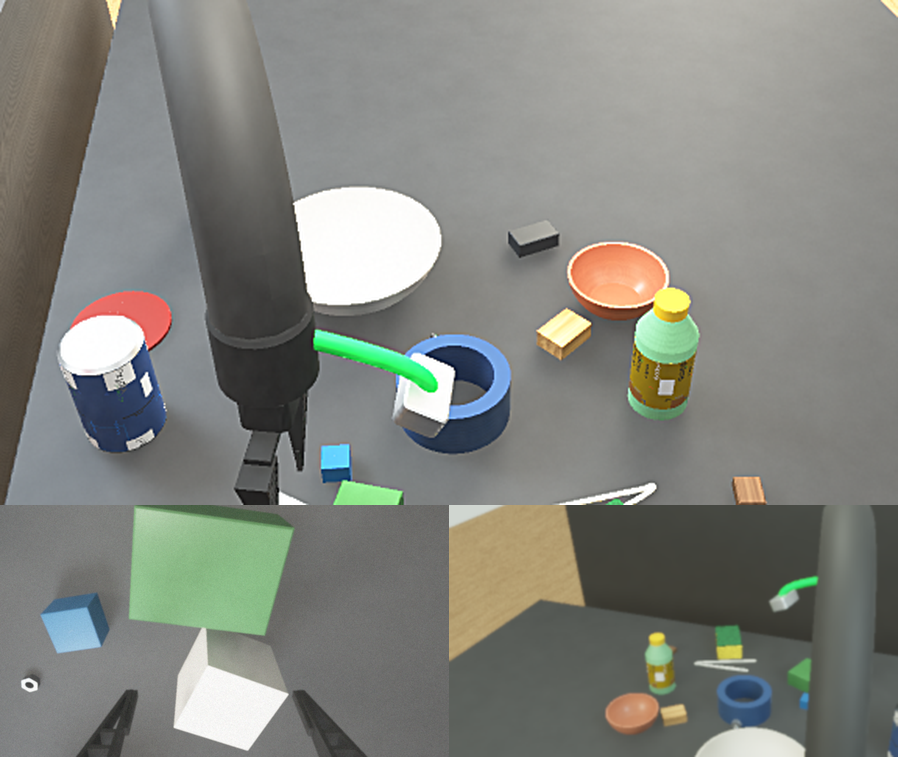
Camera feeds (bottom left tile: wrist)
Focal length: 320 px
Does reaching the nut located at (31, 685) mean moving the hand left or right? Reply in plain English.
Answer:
Pretty sure it's left.
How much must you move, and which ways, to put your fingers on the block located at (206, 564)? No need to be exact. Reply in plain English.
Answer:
1cm to the left, 6cm up and 1cm forward to get there.
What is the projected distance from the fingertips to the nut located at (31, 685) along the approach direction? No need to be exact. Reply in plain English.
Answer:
The nut located at (31, 685) is 4cm ahead.
